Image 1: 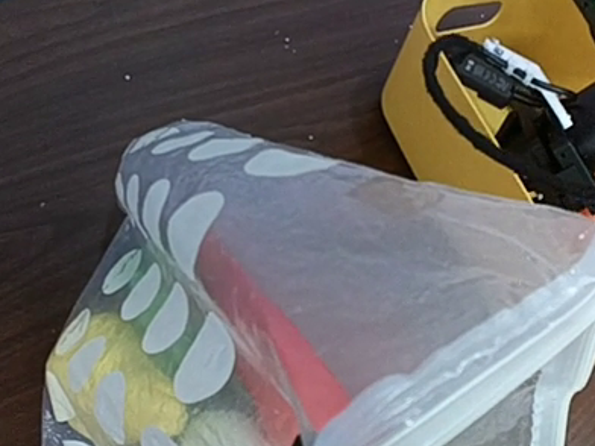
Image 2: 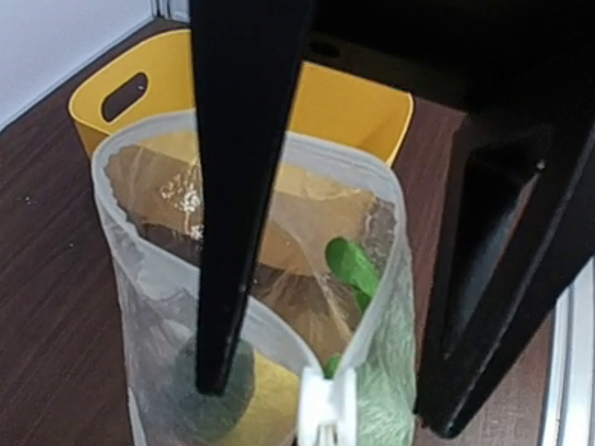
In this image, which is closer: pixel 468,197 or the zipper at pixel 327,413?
the zipper at pixel 327,413
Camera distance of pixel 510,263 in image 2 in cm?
about 8.0 cm
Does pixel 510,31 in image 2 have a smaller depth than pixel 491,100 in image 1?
yes
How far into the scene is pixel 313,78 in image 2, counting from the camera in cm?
about 54.2 cm
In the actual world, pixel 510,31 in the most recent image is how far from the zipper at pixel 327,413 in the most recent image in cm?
about 7.3 cm
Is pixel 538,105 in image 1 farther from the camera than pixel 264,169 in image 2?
yes
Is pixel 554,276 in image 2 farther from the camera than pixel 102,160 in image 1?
no
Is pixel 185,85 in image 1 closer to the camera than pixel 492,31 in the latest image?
no
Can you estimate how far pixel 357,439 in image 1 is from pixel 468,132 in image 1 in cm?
about 26.4 cm
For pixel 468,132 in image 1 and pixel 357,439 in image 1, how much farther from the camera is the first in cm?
about 23.1 cm
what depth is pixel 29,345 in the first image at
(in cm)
about 29.3 cm
